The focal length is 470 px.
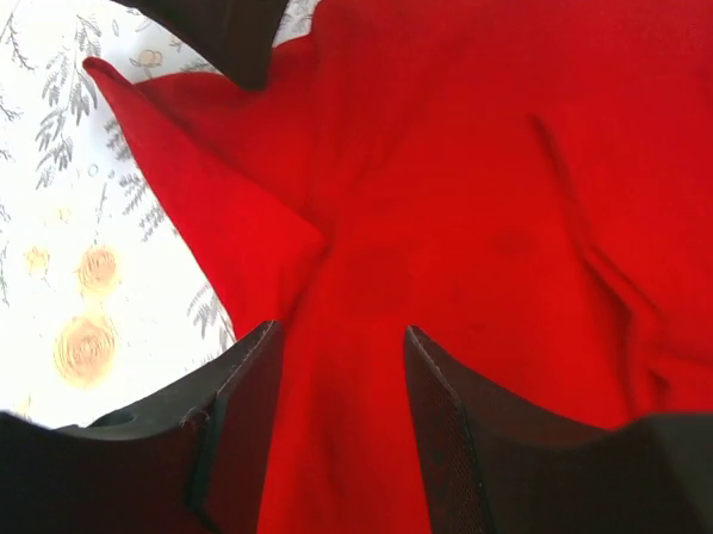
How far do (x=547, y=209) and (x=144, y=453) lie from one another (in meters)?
0.201

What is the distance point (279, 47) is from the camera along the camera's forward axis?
9.59 inches

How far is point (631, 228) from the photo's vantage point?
0.672 ft

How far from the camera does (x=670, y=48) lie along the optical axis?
0.217m

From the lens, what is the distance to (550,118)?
0.720 ft

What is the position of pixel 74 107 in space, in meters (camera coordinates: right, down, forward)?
(-0.157, -0.089, 0.256)

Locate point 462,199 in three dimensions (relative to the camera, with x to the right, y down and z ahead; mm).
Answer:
(49, -31, 218)

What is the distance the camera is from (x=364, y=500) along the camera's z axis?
199 millimetres

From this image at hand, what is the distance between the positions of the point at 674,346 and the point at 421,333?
12.8 centimetres

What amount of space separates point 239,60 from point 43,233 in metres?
0.141

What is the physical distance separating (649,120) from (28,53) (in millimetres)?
332

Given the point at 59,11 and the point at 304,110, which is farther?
the point at 59,11

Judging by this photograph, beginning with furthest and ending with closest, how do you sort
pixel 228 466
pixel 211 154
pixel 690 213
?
pixel 211 154 → pixel 690 213 → pixel 228 466

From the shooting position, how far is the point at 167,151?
0.233m

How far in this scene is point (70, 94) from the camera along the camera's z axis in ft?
0.845

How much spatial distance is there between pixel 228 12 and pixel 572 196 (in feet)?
0.547

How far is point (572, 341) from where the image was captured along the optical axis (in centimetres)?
20.0

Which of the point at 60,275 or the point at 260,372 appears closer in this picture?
the point at 260,372

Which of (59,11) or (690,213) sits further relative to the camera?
(59,11)

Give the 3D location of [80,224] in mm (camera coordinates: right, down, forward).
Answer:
(-146, -22, 243)

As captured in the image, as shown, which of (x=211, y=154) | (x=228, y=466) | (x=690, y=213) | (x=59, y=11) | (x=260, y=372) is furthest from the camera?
(x=59, y=11)

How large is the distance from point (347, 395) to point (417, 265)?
6.7 cm

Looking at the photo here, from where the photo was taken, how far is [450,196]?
0.219 m
